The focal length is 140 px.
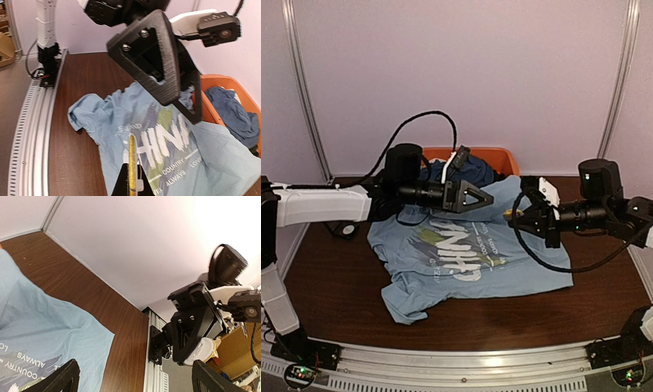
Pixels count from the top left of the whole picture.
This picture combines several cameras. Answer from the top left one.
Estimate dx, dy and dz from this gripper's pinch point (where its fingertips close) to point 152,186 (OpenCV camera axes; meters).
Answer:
(0.044, 0.150, 0.176)

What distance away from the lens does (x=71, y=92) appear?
0.472 m

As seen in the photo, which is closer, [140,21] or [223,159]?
[140,21]

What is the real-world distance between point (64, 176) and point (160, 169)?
0.246 m

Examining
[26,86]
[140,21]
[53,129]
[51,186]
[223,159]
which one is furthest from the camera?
[26,86]

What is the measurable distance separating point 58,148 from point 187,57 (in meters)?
0.370

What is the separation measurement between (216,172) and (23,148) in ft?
1.767

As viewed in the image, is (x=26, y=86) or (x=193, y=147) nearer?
(x=193, y=147)

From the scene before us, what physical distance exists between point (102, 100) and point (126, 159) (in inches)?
7.44

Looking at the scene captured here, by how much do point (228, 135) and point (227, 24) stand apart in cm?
28.7

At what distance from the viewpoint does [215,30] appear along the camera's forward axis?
0.125 m

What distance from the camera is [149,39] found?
0.115 meters

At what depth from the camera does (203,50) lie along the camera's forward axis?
690 mm

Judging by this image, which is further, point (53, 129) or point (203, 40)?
point (53, 129)

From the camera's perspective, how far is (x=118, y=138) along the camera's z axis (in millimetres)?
367

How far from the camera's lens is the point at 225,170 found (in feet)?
0.855

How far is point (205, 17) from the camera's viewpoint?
12.8 cm

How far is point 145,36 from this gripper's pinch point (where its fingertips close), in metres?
0.109

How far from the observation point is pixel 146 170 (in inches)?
11.67

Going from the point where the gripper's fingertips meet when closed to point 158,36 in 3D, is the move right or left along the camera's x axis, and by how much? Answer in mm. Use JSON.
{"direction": "right", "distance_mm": 19}

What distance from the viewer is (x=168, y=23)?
10.3cm

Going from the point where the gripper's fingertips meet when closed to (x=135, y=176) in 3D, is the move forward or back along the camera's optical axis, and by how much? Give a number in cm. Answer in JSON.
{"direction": "back", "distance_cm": 2.2}

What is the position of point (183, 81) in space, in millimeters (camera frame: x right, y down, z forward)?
(76, -23, 195)

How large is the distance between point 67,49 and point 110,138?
1.882ft

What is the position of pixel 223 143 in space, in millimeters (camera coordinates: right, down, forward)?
(235, 121, 291)

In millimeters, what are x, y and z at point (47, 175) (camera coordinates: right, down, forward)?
(-214, 198, 264)

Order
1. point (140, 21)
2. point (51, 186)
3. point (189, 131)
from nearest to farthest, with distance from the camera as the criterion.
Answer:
point (140, 21) < point (51, 186) < point (189, 131)
